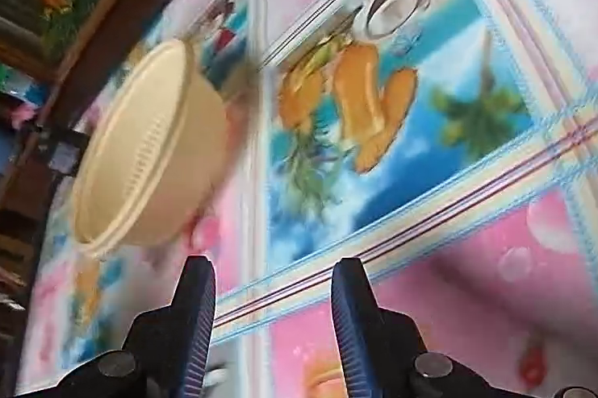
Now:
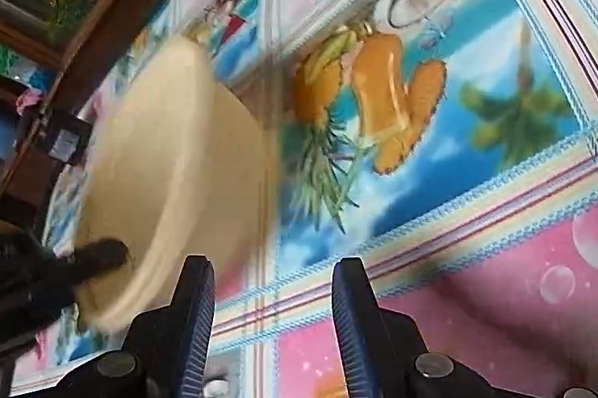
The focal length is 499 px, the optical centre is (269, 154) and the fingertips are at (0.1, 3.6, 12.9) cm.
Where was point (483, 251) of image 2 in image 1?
[449, 239]
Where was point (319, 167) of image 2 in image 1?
[304, 169]
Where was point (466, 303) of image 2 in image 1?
[434, 285]
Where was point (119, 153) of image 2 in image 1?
[118, 163]
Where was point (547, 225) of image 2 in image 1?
[505, 213]
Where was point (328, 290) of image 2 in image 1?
[316, 282]
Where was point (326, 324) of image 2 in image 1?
[315, 312]
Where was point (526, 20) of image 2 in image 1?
[488, 28]
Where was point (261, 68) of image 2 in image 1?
[250, 79]
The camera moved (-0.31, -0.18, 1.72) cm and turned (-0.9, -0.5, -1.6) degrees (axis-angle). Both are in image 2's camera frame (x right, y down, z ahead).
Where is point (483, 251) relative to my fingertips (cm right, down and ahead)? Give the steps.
In image 1: (449, 239)
Lens distortion: too large to triangulate
Estimated depth ≈ 12.5 cm
Right of the camera ≈ 5.8 cm
Down from the camera ≈ 2.6 cm
Offset = (right, down, depth) - fingertips = (5.8, 2.6, 12.5) - (0.1, 3.6, 12.9) = (5.7, -1.0, -0.4) cm
Is that point where the fingertips would close? no
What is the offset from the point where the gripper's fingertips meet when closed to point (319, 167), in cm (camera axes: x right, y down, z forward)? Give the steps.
In image 1: (304, 169)
Lens distortion: small
With the camera's turn undone = (304, 169) rotated by (0.9, 0.5, 1.6) degrees = (308, 162)
Shift in x = 308 - 319 = -11 px
Pixels from centre = 308 - 269 = 39 px
Depth = (focal length × move right - pixels from centre × move ahead) / shift = (499 × (-0.31) - 39 × 1.72) / (-11) = (-154.69 - 67.08) / (-11) = -221.77 / (-11) = 20.2 cm
Right of the camera = (x - centre x) × depth / focal length = (319 - 269) × 20.2 / 499 = 2.0 cm
Down from the camera = (y - centre y) × depth / focal length = (167 - 154) × 20.2 / 499 = 0.5 cm
Offset = (right, down, depth) - fingertips = (2.0, 0.5, 20.2) - (0.1, 3.6, 12.9) = (1.9, -3.1, 7.3) cm
Is that point where the fingertips would close? no
